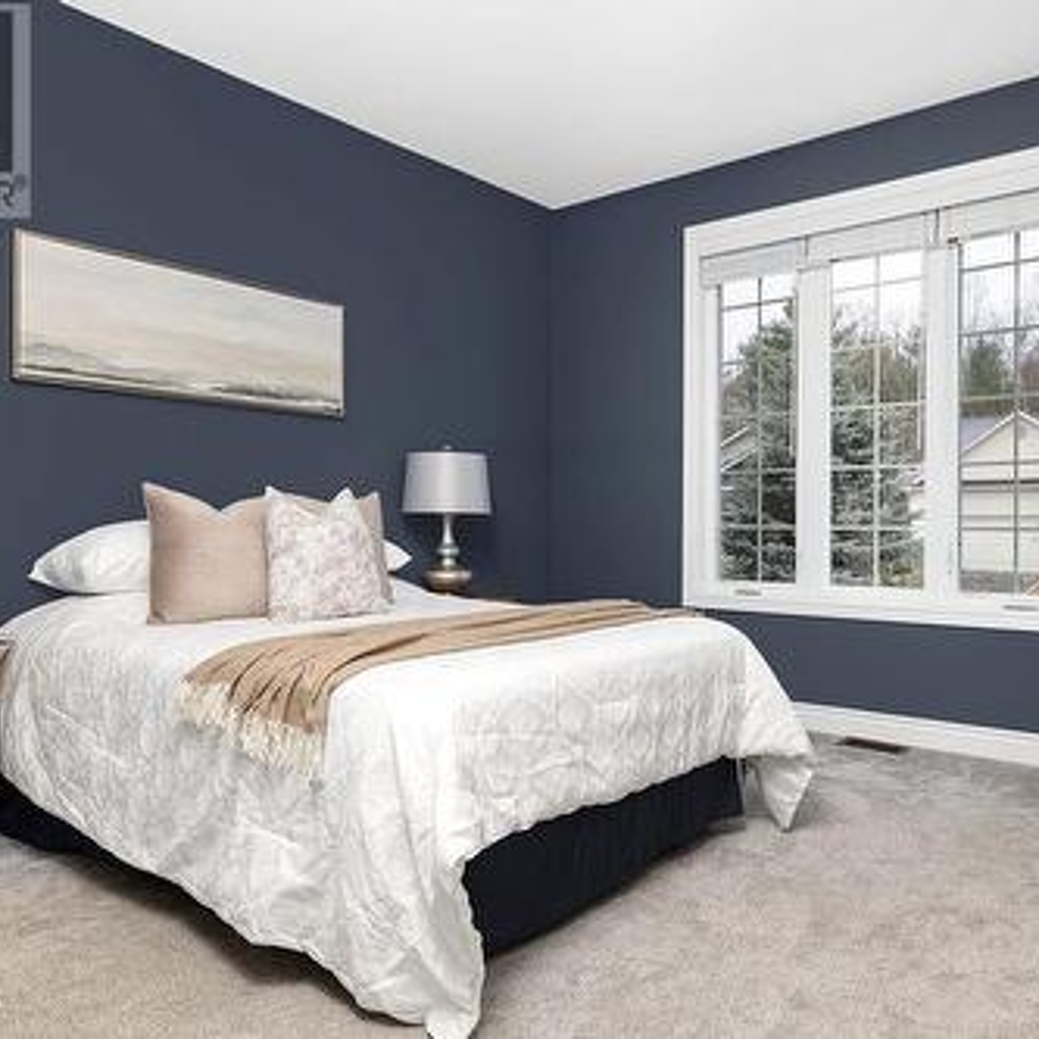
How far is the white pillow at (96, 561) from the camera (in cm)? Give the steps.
Edges: (28, 573), (148, 564)
True span: about 40.6 cm
Span in pixels = sqrt((148 - 28)^2 + (573 - 564)^2) = 120 px
Focal length: about 880 px
Depth = focal length * true span / span in pixels = 880 * 40.6 / 120 = 297.7 cm
